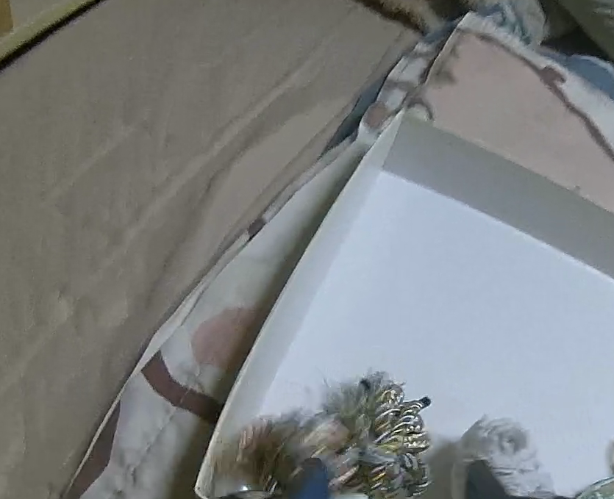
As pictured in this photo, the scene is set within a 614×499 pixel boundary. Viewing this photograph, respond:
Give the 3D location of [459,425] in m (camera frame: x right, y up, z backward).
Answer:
(0.077, -0.088, -0.260)

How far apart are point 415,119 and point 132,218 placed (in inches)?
7.46

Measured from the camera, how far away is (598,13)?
579mm

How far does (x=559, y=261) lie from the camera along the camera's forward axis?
0.352 metres

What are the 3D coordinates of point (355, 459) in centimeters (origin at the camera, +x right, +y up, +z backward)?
(1.8, -8.1, -20.2)

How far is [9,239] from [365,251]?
0.731ft

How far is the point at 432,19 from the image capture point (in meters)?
0.580

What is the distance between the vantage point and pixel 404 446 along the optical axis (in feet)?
0.681

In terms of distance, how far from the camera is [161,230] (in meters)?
0.336

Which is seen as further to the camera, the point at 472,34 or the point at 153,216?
the point at 472,34

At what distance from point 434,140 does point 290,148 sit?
0.360ft

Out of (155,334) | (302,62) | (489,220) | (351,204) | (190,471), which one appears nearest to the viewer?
(190,471)

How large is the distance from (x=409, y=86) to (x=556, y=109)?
0.154 m

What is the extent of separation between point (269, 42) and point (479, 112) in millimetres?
209

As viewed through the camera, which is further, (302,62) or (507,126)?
(302,62)

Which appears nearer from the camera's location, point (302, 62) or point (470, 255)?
point (470, 255)

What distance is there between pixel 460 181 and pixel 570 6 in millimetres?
427

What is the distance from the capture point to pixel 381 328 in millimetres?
292

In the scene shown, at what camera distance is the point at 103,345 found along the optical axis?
0.912ft

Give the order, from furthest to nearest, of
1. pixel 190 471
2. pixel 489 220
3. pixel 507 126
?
pixel 507 126 → pixel 489 220 → pixel 190 471

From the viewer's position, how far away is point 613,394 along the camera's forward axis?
0.286 m

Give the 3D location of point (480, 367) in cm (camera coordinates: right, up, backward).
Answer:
(9.5, -6.4, -28.6)

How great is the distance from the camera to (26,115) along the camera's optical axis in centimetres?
38.7
